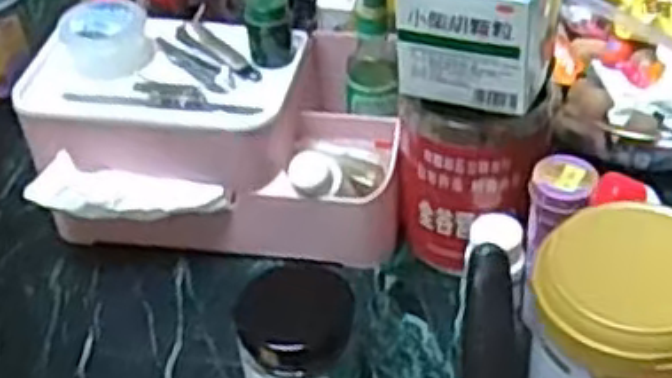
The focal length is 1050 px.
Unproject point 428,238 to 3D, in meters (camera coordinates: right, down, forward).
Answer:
(0.062, 0.033, 0.692)

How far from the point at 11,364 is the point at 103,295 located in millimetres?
73

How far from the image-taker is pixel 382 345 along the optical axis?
0.659 m

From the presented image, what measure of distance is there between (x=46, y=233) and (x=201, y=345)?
16.4 centimetres

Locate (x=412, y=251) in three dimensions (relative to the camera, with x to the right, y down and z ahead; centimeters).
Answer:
(5.3, 4.3, 71.9)

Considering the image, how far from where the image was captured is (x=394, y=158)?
0.679 metres

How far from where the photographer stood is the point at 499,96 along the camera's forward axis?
589 millimetres

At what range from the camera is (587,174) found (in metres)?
0.596

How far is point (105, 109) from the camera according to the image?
2.275ft

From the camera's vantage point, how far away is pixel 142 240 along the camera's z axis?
0.746 meters

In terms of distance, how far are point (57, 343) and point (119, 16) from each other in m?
0.217

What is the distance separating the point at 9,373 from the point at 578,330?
36.9 centimetres

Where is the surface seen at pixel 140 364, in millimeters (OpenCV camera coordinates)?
(-120, 109, 664)

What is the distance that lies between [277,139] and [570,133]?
0.719ft

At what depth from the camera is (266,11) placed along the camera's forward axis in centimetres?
69.0

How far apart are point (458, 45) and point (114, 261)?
11.85 inches

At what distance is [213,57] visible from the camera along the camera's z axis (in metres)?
0.709

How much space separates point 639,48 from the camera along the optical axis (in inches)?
31.68
